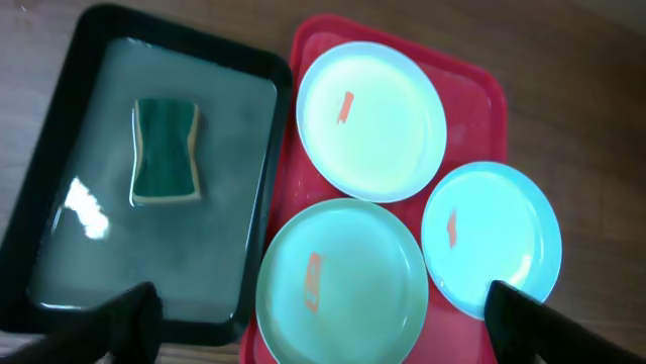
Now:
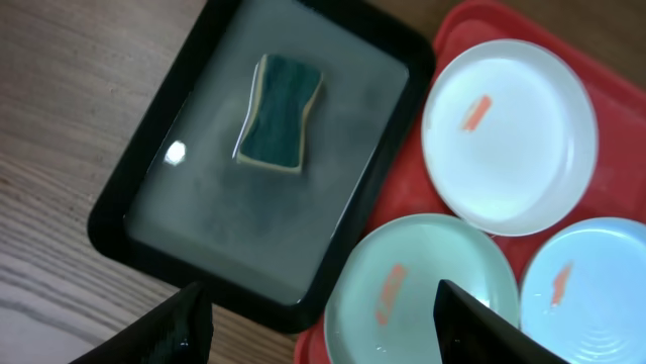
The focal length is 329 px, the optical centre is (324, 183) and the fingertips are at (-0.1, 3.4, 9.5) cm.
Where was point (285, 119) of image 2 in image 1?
[169, 152]
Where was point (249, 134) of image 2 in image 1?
[140, 176]
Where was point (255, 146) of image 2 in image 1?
[148, 184]
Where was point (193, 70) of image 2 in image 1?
[67, 130]
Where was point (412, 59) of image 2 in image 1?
[273, 75]
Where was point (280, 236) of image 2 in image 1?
[197, 260]
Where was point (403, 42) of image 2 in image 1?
[260, 63]
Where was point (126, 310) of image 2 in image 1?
out of view
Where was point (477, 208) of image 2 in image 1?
[367, 186]
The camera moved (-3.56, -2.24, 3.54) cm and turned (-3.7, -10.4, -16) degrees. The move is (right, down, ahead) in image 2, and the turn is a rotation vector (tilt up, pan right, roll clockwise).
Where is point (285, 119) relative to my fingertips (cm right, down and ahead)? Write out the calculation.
Match in image 1: (169, 152)
Lens distortion: small
With the camera's turn undone = (169, 152) rotated by (3.7, 10.4, 16) degrees = (251, 102)
Parallax in x = 251 - 285 = -34 px
Pixels from centre = 251 - 324 = -73 px
Depth = (focal length * move right - pixels from centre * move ahead) / parallax = (329 * (-3.56) - (-73) * 3.54) / (-34) = (-1171.24 - (-258.42)) / (-34) = -912.82 / (-34) = 26.8 cm
Right of the camera = (x - centre x) * depth / focal length = (285 - 324) * 26.8 / 329 = -3.2 cm
Down from the camera = (y - centre y) * depth / focal length = (119 - 183) * 26.8 / 329 = -5.2 cm
Offset = (right, down, depth) - fingertips = (-3.2, -5.2, 26.8) - (-0.1, 3.4, 9.5) = (-3.1, -8.6, 17.3) cm
Between the fingers? no
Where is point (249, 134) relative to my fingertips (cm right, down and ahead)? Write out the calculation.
Match in image 1: (140, 176)
Lens distortion: small, but there's too little parallax to triangulate reliably
Depth by eye ≈ 26.1 cm
Right of the camera = (x - centre x) * depth / focal length = (249 - 324) * 26.1 / 329 = -5.9 cm
Down from the camera = (y - centre y) * depth / focal length = (134 - 183) * 26.1 / 329 = -3.9 cm
Offset = (right, down, depth) - fingertips = (-5.9, -3.9, 26.1) - (-0.1, 3.4, 9.5) = (-5.8, -7.3, 16.6) cm
Between the fingers? no
